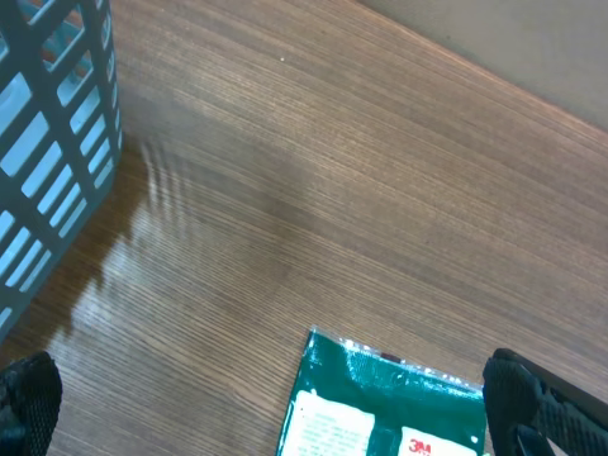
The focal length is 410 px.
> What depth does the camera see the point at (95, 39) at? Use a full sentence.
From the look of it, the point at (95, 39) is 173mm from the camera.
> For this image, determine the depth of the point at (412, 151). Use a full sentence.
In camera coordinates, the point at (412, 151) has a depth of 375mm.
> How much more remote from the camera is the point at (528, 129) than the point at (126, 428)? Use a full sentence.
The point at (528, 129) is more remote from the camera than the point at (126, 428) by 163mm.
> More than 190mm between the camera and the point at (155, 194)? True or false?
true
> Distance of the point at (104, 422) from the lens? Use a full sentence.
The depth at the point at (104, 422) is 249mm.
> What distance separates the point at (560, 172) from the camera? Use a full sentence.
Relative to the camera, the point at (560, 172) sits at a depth of 403mm.
